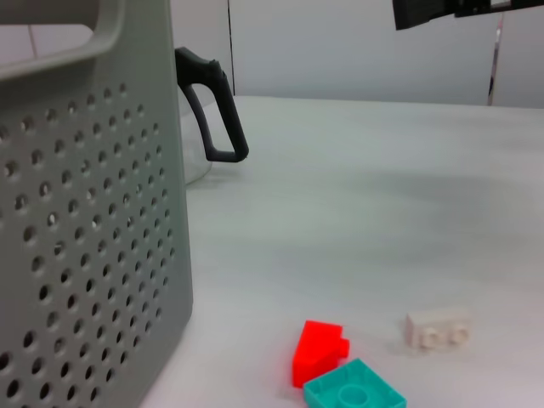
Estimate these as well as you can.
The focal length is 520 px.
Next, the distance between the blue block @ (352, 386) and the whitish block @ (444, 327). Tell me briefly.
Close to 6.6 cm.
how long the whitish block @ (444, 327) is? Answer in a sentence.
My estimate is 3.2 cm.
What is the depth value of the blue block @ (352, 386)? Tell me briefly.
23.0 cm or so.
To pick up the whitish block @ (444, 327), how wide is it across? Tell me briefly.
Something like 1.8 cm.
